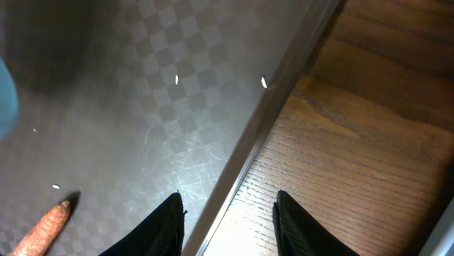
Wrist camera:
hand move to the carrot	0.173 m left, then 0.112 m down, then 0.073 m forward
